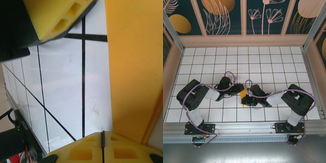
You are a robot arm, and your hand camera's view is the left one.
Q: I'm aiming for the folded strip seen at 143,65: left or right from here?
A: right
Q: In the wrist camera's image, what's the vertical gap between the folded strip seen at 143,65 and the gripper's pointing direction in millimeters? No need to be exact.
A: 54 mm up
